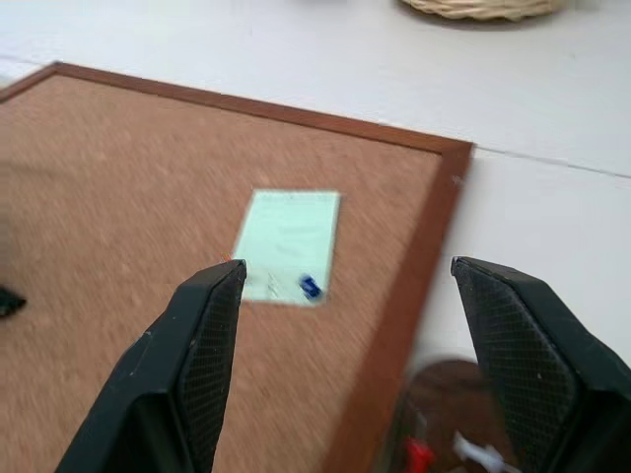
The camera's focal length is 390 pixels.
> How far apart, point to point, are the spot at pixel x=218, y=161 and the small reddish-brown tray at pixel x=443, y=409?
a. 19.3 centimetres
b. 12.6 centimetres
a. 19.3 centimetres
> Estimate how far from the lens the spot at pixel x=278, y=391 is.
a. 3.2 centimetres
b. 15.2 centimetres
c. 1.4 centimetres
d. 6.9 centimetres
b. 15.2 centimetres
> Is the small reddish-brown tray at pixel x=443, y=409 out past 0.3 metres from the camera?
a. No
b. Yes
a. No
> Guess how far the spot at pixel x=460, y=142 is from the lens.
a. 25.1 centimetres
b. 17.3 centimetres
a. 25.1 centimetres
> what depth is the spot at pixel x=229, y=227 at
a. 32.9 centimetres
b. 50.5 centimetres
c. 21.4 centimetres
c. 21.4 centimetres
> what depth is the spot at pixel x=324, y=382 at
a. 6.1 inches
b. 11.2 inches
a. 6.1 inches
